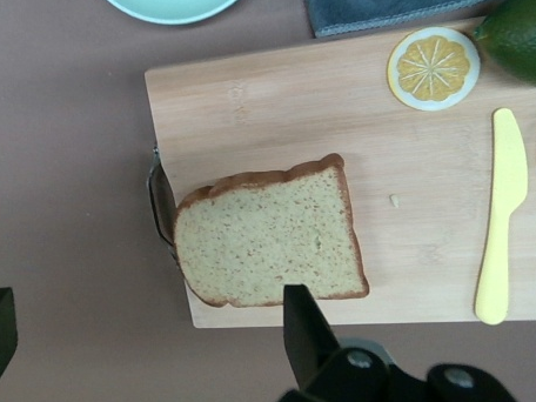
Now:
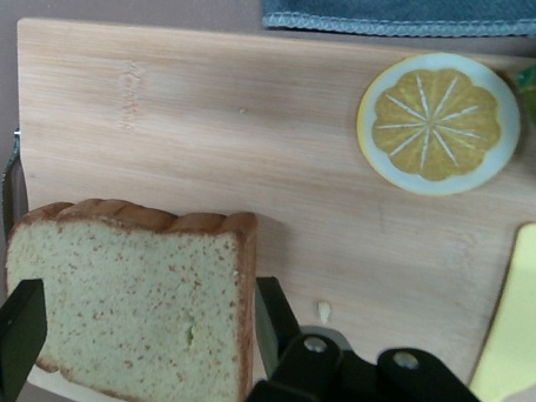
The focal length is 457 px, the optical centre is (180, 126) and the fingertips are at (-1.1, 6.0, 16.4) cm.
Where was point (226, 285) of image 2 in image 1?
[335, 201]
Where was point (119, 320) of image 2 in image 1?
[267, 250]
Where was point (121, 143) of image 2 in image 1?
[237, 135]
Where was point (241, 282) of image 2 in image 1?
[344, 196]
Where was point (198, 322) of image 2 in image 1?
[321, 232]
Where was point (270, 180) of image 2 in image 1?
[342, 129]
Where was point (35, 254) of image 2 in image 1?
[197, 226]
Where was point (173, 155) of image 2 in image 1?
[275, 132]
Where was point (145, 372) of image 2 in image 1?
[292, 279]
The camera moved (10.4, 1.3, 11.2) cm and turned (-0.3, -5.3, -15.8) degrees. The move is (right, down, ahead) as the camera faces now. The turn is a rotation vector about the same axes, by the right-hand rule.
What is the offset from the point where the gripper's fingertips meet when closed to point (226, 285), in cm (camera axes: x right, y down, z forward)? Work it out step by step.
Same point in image 1: (335, 201)
Lens distortion: small
Without the rotation = (335, 201) rotated by (0.3, 5.3, 15.8) degrees = (356, 248)
Parallax in x = 356 - 226 = 130 px
Pixels from centre = 356 - 180 = 176 px
Depth = (focal length * move right - pixels from centre * move ahead) / parallax = (457 * 10.4 - 176 * 11.2) / 130 = (4752.8 - 1971.2) / 130 = 2781.6 / 130 = 21.4 cm
Right of the camera = (x - centre x) * depth / focal length = (226 - 180) * 21.4 / 457 = 2.2 cm
Down from the camera = (y - centre y) * depth / focal length = (285 - 126) * 21.4 / 457 = 7.4 cm
From the fingertips = (right, down, depth) - fingertips = (2.2, 7.4, 21.4) - (-1.1, 6.0, 16.4) = (3.3, 1.4, 5.0) cm
If I closed now, would that point be between the fingertips? no
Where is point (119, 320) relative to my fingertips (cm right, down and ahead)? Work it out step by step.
Same point in image 1: (267, 250)
Lens distortion: small
Without the rotation = (267, 250) rotated by (0.3, 5.3, 15.8) degrees = (273, 275)
Parallax in x = 273 - 119 = 154 px
Pixels from centre = 273 - 180 = 93 px
Depth = (focal length * move right - pixels from centre * move ahead) / parallax = (457 * 10.4 - 93 * 11.2) / 154 = (4752.8 - 1041.6) / 154 = 3711.2 / 154 = 24.1 cm
Right of the camera = (x - centre x) * depth / focal length = (119 - 180) * 24.1 / 457 = -3.2 cm
Down from the camera = (y - centre y) * depth / focal length = (320 - 126) * 24.1 / 457 = 10.2 cm
From the fingertips = (right, down, depth) - fingertips = (-3.2, 10.2, 24.1) - (-1.1, 6.0, 16.4) = (-2.1, 4.2, 7.7) cm
If I closed now, would that point be between the fingertips? no
